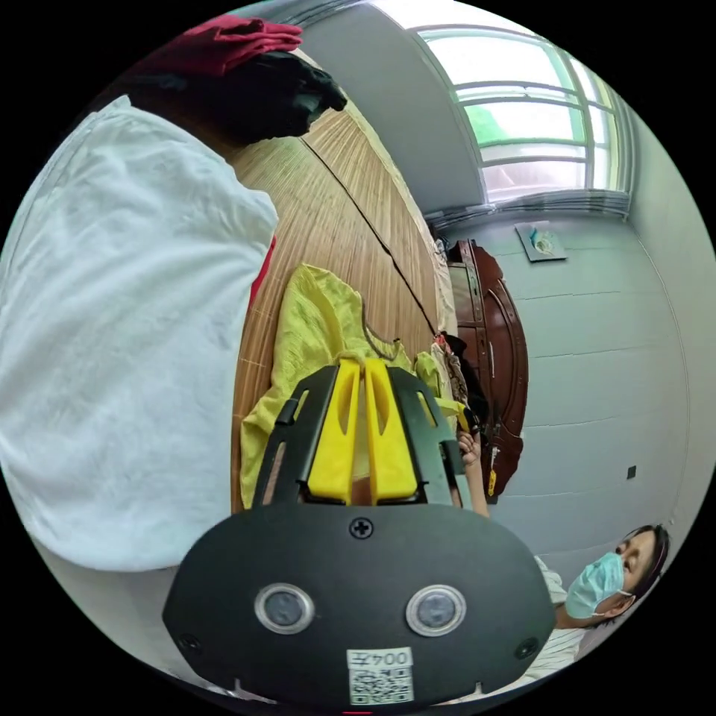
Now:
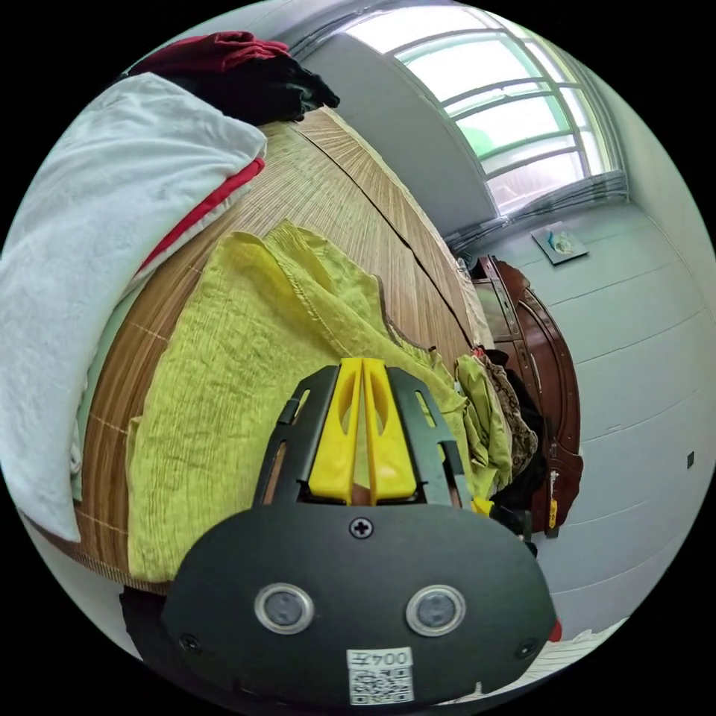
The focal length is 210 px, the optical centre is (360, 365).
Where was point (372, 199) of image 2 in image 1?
[362, 207]
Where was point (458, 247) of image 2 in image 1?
[439, 225]
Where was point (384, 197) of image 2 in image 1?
[374, 196]
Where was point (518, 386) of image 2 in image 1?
[470, 374]
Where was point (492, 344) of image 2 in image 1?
[455, 329]
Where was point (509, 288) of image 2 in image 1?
[482, 276]
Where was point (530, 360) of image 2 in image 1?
[488, 347]
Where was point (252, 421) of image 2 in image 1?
hidden
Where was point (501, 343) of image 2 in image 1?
[464, 328]
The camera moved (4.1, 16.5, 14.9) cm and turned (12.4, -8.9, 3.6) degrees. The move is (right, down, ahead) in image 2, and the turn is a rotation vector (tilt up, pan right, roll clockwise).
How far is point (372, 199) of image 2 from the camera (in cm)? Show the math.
In image 1: (362, 207)
Lens distortion: too large to triangulate
Depth ≈ 65.2 cm
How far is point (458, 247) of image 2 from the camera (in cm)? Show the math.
In image 1: (439, 225)
Lens distortion: too large to triangulate
Depth ≈ 252.6 cm
